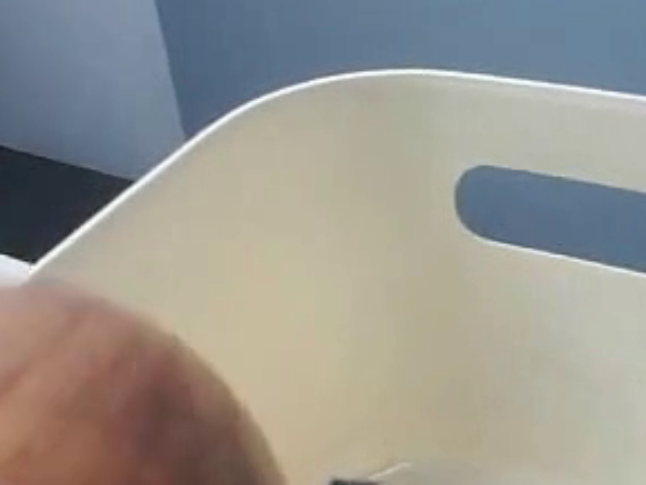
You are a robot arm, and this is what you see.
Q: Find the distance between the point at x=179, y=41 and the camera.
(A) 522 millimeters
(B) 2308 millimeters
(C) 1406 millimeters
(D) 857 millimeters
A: D
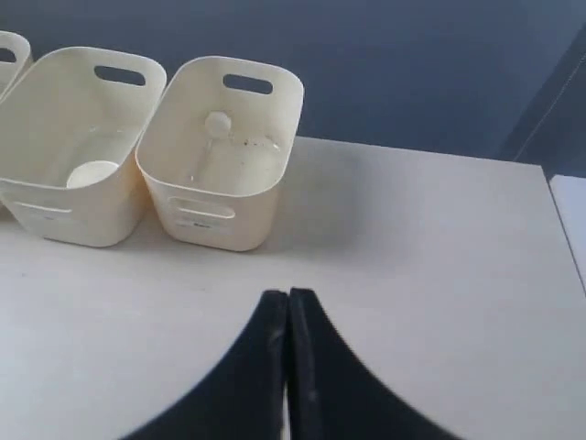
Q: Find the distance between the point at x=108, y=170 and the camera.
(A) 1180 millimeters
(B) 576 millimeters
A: B
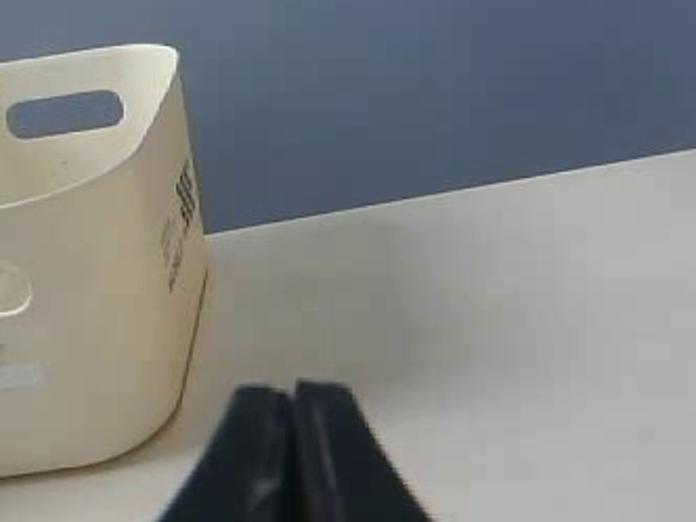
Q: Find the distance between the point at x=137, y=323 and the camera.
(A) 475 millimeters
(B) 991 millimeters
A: A
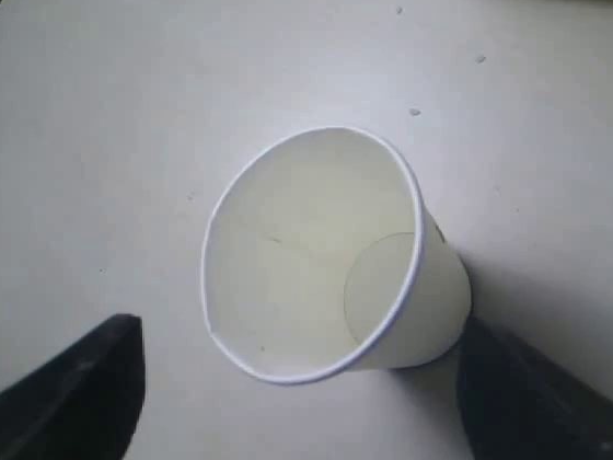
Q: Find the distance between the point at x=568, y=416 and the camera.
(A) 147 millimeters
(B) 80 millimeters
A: B
